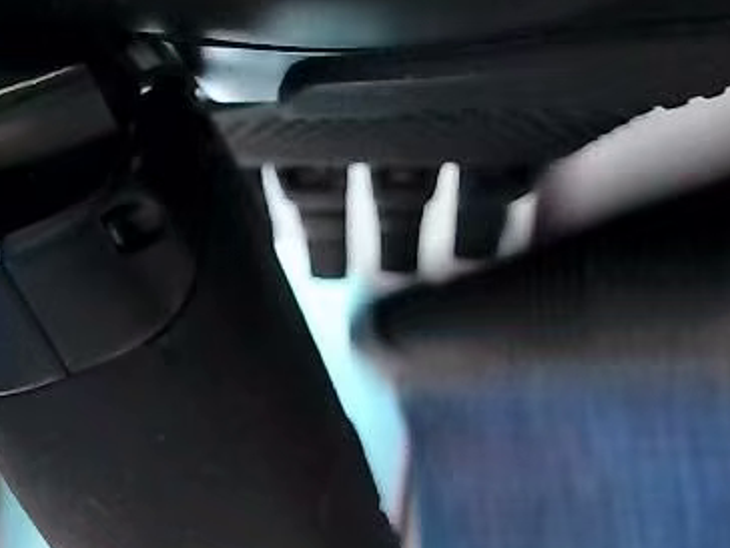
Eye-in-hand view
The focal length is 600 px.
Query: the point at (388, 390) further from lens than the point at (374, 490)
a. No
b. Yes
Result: b.
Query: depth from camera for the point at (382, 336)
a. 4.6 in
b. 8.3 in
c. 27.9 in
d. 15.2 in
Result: a.
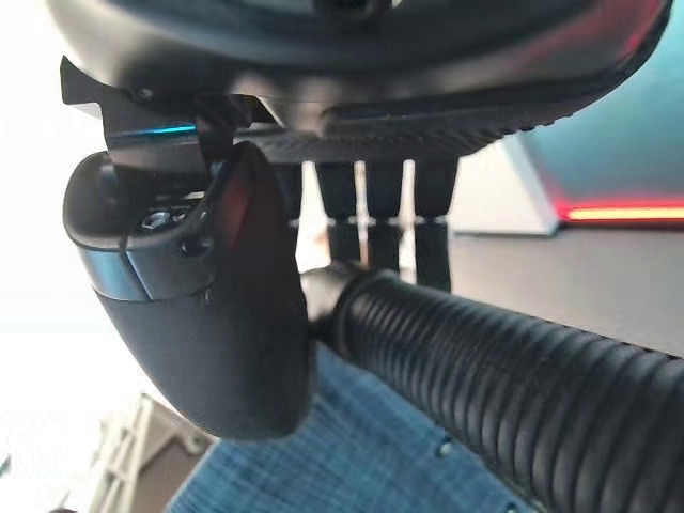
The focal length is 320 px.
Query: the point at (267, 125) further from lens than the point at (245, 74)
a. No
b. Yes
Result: b.
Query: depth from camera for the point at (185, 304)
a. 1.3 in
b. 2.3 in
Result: b.
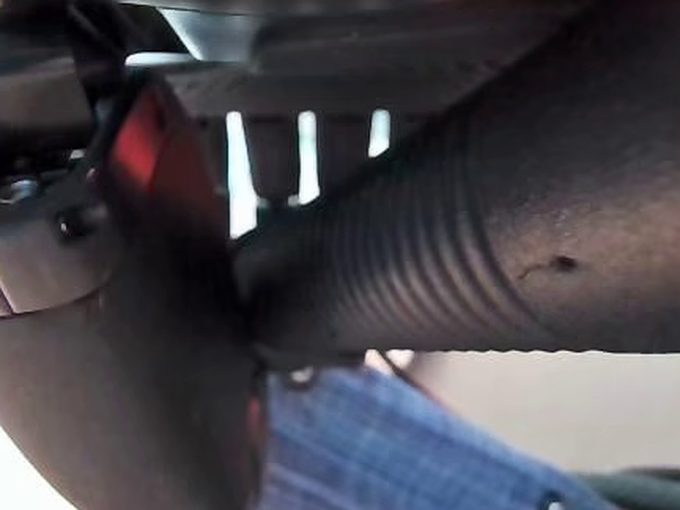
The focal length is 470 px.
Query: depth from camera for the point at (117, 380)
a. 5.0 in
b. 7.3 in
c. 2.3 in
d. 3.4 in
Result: c.
